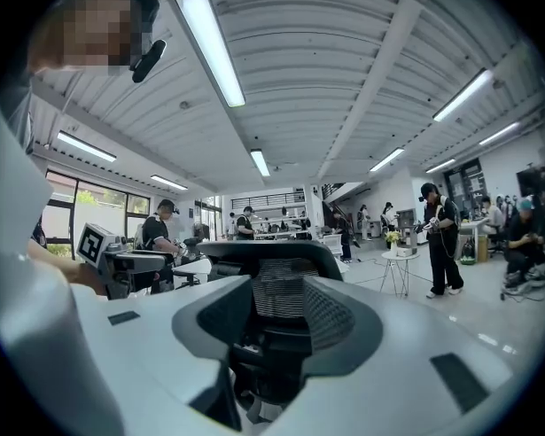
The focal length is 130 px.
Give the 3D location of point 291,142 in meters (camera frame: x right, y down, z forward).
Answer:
(0.385, -1.589, 2.547)

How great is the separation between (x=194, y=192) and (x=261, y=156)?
11.900 feet

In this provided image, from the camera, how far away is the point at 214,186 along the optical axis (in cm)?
459.8

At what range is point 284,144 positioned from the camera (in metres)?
2.635

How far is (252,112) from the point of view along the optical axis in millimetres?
1676

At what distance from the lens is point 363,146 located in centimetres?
258.6

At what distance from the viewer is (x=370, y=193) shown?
14.711 ft

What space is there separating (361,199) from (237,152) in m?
5.095

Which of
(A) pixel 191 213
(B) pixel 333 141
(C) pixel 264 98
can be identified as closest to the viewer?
(C) pixel 264 98

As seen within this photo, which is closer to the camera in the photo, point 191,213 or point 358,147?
point 358,147

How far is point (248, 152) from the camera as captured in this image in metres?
2.445

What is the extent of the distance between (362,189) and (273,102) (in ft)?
16.522

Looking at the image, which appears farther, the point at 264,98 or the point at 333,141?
the point at 333,141

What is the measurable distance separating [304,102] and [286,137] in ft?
2.883

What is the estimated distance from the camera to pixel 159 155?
2281 mm

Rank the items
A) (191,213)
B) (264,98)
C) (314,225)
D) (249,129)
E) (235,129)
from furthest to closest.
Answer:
1. (191,213)
2. (314,225)
3. (249,129)
4. (235,129)
5. (264,98)

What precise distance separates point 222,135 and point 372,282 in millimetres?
3959

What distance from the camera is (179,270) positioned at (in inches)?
55.23

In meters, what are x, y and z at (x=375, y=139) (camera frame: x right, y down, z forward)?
(2.296, -1.744, 2.256)

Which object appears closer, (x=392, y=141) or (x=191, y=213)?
(x=392, y=141)

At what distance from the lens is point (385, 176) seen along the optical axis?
3675 millimetres

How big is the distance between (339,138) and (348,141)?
16.48 inches

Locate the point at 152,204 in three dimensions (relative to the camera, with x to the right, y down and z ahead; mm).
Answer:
(-4396, -468, 3960)
